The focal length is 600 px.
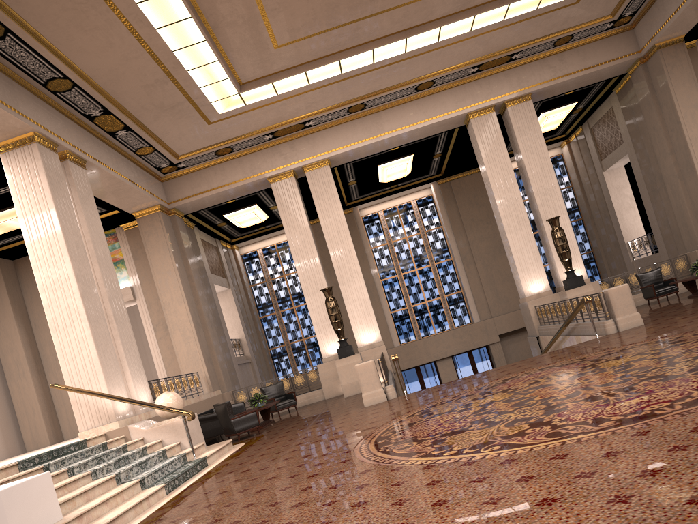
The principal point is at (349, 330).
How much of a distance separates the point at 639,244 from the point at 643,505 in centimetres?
1942

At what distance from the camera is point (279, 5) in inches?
427

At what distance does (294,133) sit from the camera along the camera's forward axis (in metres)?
16.5

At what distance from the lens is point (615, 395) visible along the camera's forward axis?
560cm

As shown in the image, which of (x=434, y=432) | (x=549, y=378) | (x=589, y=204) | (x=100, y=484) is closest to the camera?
(x=434, y=432)

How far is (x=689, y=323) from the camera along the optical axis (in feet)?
29.9

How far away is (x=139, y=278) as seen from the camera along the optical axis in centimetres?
1700

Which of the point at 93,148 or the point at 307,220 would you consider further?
the point at 307,220

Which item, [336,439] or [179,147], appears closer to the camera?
[336,439]

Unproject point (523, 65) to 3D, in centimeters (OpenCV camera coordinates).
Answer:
(472, -717, 1621)

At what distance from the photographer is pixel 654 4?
14820mm

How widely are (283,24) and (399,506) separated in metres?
10.4

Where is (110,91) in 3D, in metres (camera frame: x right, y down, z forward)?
(-4.68, -4.69, 11.79)

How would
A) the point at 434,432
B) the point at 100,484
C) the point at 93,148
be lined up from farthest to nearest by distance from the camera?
the point at 93,148
the point at 100,484
the point at 434,432

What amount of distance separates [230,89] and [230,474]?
29.3ft

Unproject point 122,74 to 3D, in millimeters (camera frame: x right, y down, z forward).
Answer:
(-4274, -4828, 11324)

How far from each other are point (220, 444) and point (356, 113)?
10.0 meters

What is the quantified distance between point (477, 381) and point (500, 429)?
4.43 metres

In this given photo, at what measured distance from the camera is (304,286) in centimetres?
1669

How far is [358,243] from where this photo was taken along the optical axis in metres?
23.4

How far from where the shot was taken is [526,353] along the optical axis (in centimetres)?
2318

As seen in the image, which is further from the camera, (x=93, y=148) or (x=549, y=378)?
(x=93, y=148)

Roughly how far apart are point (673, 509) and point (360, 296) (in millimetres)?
14027
